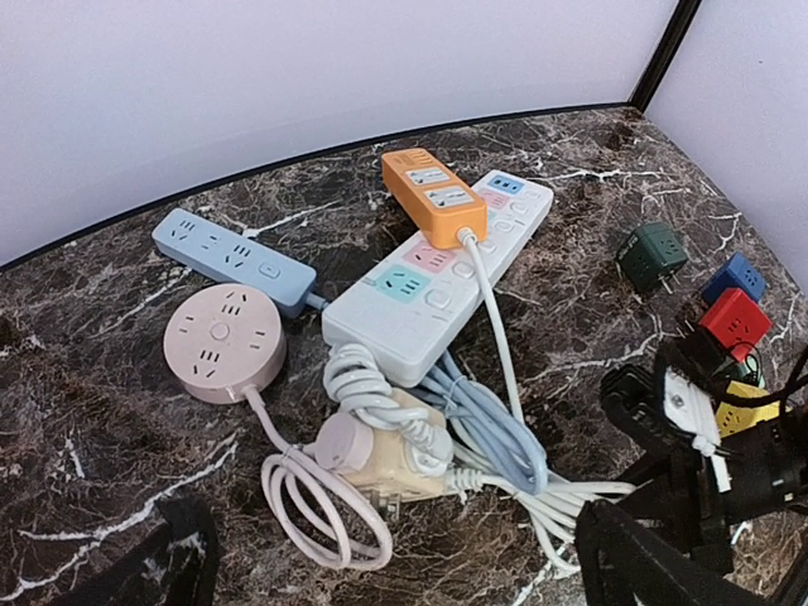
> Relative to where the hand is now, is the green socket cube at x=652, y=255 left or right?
Right for the green socket cube at x=652, y=255.
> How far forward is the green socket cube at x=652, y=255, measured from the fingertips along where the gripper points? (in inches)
Something like 13 inches.
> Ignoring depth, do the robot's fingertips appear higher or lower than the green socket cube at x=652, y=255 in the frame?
The robot's fingertips are lower in the frame.
